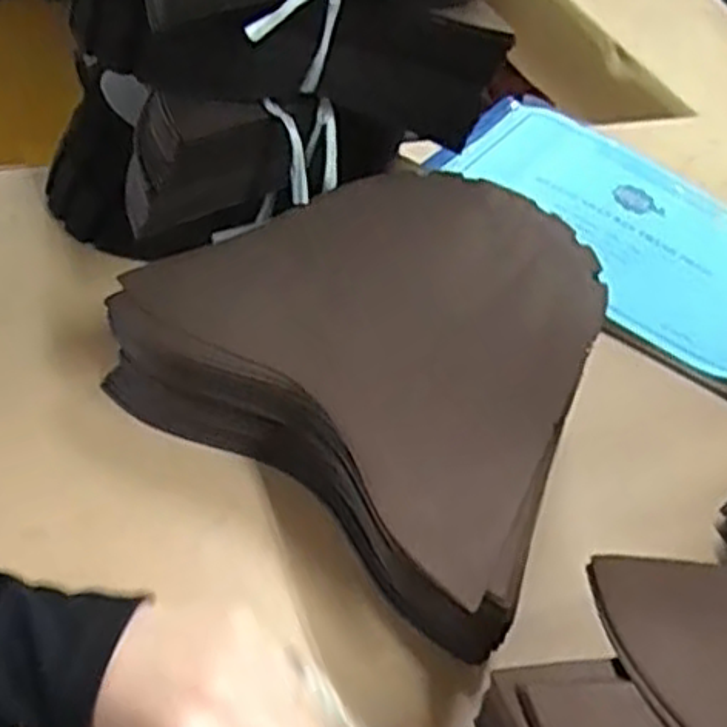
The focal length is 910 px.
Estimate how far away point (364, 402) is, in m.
0.473
